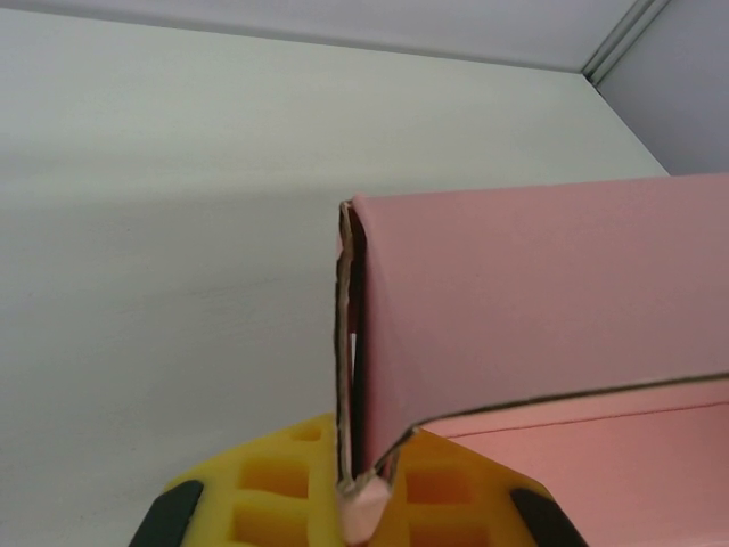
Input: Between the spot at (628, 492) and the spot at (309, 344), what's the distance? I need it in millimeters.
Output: About 174 millimeters
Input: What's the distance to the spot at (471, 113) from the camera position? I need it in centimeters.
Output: About 48.9 centimeters
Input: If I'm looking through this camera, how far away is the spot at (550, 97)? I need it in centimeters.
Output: About 58.1 centimeters
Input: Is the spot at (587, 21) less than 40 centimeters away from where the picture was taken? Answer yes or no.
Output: No
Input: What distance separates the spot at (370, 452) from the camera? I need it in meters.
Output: About 0.072 meters
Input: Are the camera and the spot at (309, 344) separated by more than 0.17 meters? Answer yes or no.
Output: Yes
